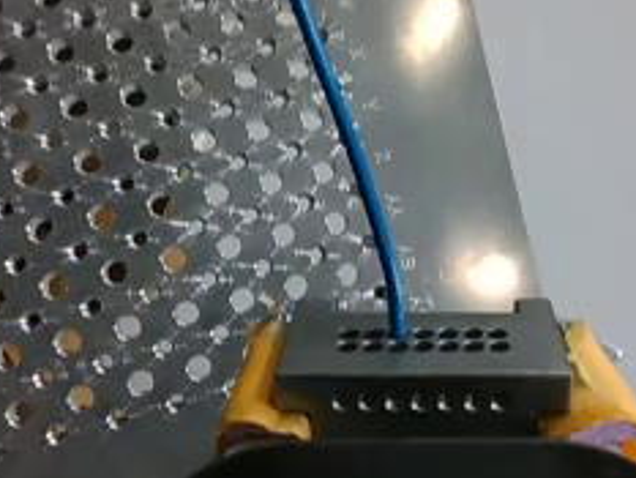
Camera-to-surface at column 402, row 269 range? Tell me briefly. Approximately 0.307 m.
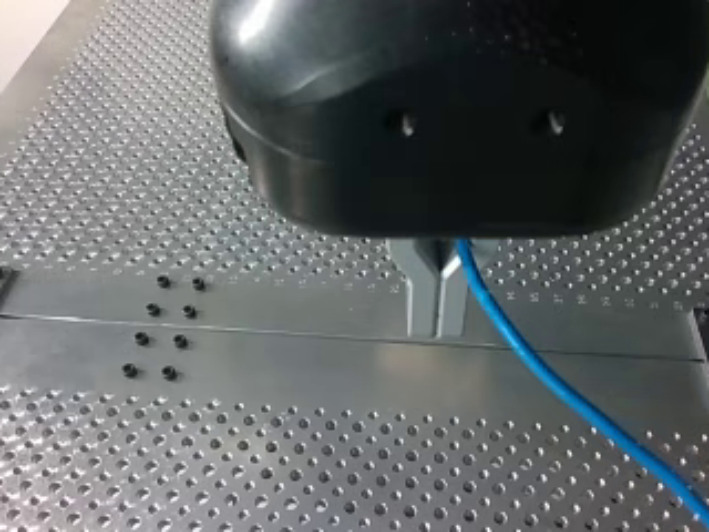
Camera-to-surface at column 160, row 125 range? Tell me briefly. Approximately 0.733 m.
